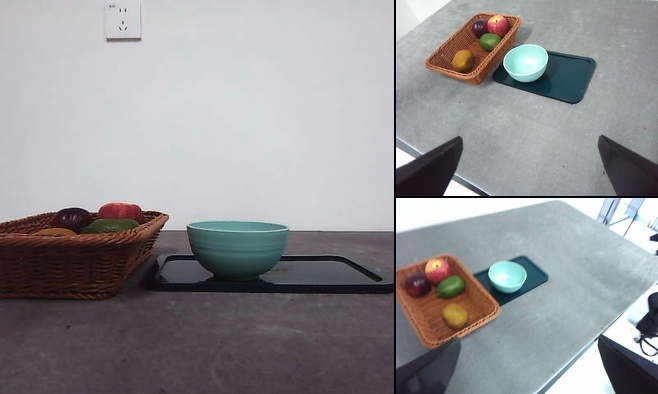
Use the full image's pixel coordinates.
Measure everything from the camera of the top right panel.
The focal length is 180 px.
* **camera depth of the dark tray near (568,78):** 49.4 centimeters
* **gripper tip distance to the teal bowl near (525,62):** 43.2 centimeters
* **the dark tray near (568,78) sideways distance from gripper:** right 10.1 centimeters
